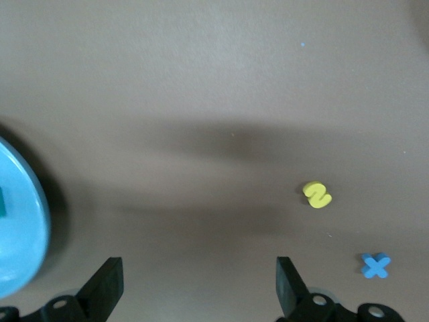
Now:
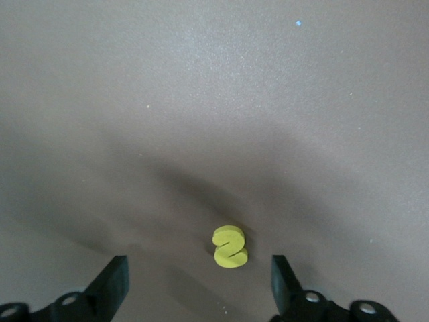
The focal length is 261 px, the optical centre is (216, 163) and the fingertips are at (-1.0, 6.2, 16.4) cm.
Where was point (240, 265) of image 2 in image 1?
[328, 203]
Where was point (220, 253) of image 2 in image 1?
[312, 200]
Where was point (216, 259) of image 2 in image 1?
[312, 204]
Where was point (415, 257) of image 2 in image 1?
out of view
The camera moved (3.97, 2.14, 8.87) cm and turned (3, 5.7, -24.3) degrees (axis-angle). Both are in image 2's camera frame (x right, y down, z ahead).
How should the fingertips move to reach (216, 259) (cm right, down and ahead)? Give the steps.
Match in image 1: (312, 204)
Lens distortion: small
Without the rotation = (312, 204) rotated by (-3, -5.7, 24.3) degrees = (258, 247)
Parallax in x = 258 - 216 = 42 px
Pixels from centre = 258 - 216 = 42 px
Depth = (focal length × move right - pixels from centre × move ahead) / parallax = (261 × 3.97 - 42 × 8.87) / 42 = (1036.17 - 372.54) / 42 = 663.63 / 42 = 15.8 cm
Right of the camera = (x - centre x) × depth / focal length = (216 - 216) × 15.8 / 261 = 0.0 cm
Down from the camera = (y - centre y) × depth / focal length = (259 - 163) × 15.8 / 261 = 5.8 cm
Offset = (right, down, depth) - fingertips = (0.0, 5.8, 15.8) - (-1.0, 6.2, 16.4) = (1.0, -0.4, -0.6) cm
Between the fingers? yes
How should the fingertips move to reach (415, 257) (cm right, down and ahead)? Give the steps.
Match in image 1: out of view, so can't triangulate
Depth ≈ 15.7 cm
Right of the camera ≈ 12.2 cm
Down from the camera ≈ 5.7 cm
Offset = (right, down, depth) - fingertips = (12.2, 5.7, 15.7) - (-1.0, 6.2, 16.4) = (13.2, -0.5, -0.7) cm
Between the fingers? no
